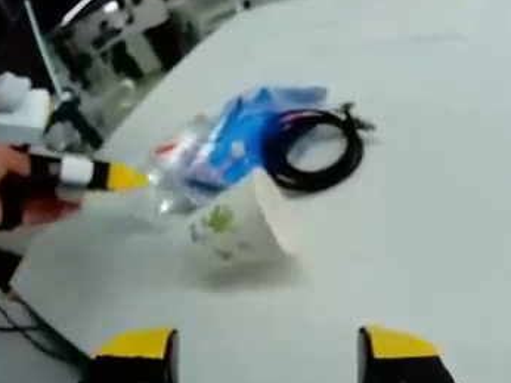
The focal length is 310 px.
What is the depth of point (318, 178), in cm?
29.3
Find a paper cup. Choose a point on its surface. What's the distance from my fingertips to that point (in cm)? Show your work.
Where the fingertips would meet: at (283, 319), depth: about 12.8 cm
Paper cup: at (241, 228), depth: about 22.6 cm
Forward = object depth - fingertip depth = 22.6 - 12.8 = 9.8 cm
Right of the fingertips: about -2.3 cm
Down from the fingertips: about -2.8 cm
Straight-line distance = sqrt(forward^2 + right^2 + down^2) = sqrt(9.8^2 + (-2.3)^2 + (-2.8)^2) = 10.4 cm
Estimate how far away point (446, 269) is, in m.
0.19
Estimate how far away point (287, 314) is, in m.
0.22
